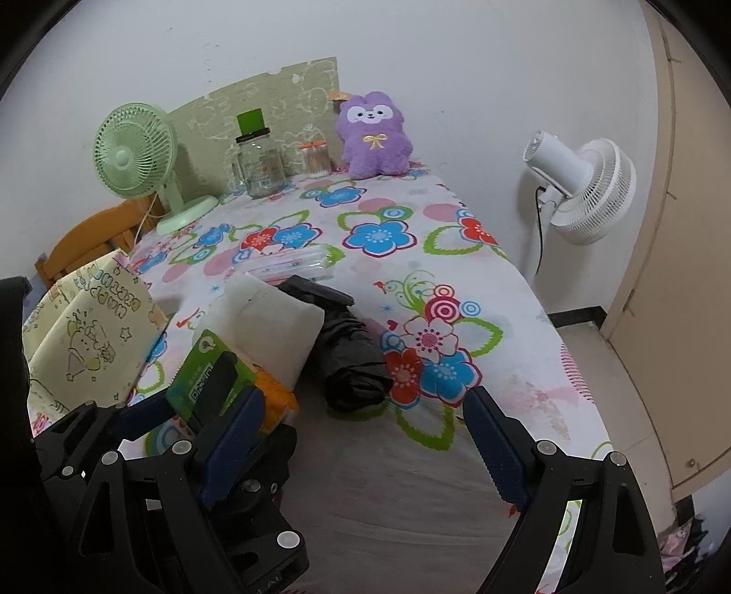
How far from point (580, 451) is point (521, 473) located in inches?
3.75

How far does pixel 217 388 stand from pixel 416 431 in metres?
0.108

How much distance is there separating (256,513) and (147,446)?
144mm

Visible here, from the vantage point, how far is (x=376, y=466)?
0.429ft

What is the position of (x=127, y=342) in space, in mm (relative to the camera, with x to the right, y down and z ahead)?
(-211, 26, 186)

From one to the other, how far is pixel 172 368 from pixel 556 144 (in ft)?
2.398

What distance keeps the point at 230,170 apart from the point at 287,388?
67.8 centimetres

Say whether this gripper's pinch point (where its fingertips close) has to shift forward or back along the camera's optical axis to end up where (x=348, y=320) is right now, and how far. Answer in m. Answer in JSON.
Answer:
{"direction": "forward", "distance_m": 0.054}

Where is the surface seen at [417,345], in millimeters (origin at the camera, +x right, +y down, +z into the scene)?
(37, 22, 188)

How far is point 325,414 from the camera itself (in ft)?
0.518

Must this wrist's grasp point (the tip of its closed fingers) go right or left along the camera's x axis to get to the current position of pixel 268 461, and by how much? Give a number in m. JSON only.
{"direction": "left", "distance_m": 0.041}

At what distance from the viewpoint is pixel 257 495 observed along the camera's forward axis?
8.1cm

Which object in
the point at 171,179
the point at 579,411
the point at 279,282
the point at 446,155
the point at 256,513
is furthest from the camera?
the point at 446,155

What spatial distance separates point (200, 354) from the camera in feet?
0.445

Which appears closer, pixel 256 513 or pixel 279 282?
pixel 256 513

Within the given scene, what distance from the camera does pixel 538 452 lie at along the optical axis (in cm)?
6.6

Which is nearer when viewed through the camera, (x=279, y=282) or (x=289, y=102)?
(x=279, y=282)

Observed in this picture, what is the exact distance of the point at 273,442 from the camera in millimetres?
113

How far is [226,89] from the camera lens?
44.9 cm

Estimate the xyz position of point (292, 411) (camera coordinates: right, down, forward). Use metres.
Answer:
(-0.034, 0.048, 0.127)

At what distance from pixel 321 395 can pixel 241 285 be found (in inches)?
3.46

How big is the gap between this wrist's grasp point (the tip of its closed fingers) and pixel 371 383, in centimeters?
1.6

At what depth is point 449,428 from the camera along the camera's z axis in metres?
0.140

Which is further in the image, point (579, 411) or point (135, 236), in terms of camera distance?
point (135, 236)

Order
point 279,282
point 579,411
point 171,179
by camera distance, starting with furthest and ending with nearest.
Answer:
point 171,179 > point 279,282 > point 579,411

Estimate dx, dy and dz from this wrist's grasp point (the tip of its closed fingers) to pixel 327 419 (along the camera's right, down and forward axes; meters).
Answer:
(-0.022, 0.025, 0.026)

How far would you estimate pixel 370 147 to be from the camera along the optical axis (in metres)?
0.460
